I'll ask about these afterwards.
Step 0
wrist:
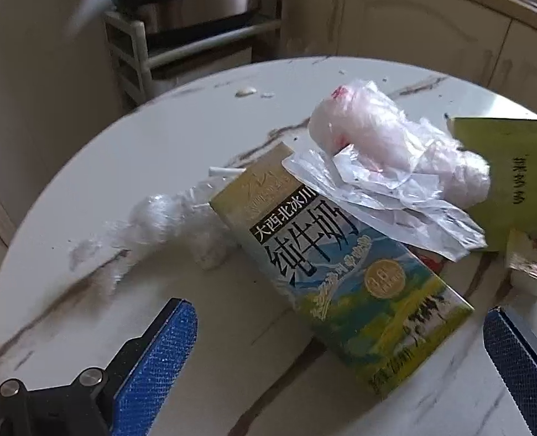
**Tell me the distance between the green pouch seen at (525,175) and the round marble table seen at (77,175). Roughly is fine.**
about 367 mm

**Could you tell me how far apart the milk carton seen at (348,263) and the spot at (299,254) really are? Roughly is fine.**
about 26 mm

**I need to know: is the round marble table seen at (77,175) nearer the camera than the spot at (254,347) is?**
no

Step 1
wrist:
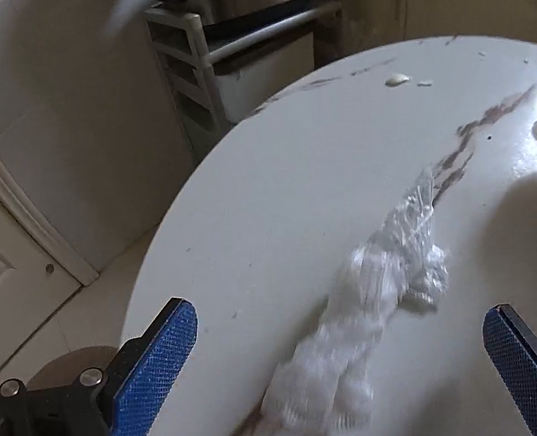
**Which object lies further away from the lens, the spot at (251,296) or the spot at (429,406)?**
the spot at (251,296)

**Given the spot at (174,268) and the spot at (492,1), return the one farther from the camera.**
the spot at (492,1)

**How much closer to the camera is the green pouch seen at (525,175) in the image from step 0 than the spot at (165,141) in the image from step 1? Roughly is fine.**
997 mm

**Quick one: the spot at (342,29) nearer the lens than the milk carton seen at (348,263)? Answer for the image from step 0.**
no

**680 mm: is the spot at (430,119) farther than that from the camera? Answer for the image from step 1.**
no

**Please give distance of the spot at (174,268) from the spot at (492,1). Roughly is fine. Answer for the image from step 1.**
about 855 mm

